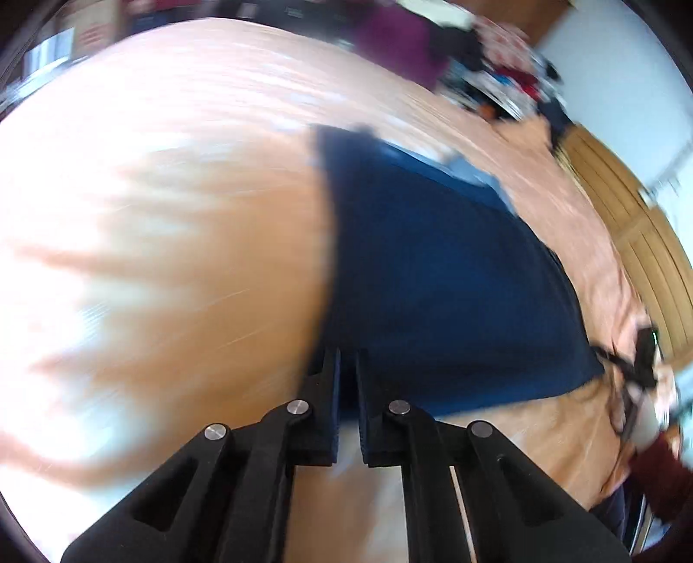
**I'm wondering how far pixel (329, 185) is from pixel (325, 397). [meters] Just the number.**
0.173

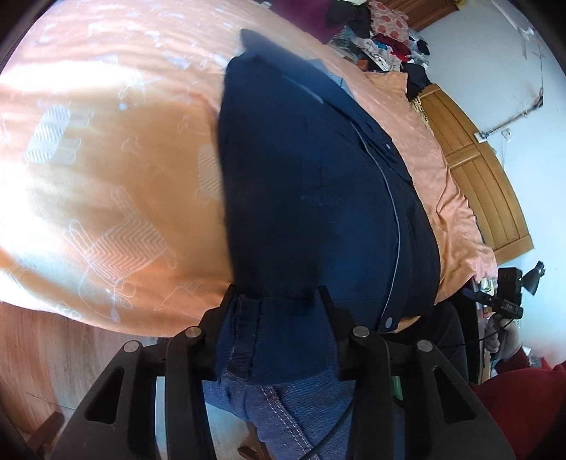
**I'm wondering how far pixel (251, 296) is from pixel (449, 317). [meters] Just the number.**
0.531

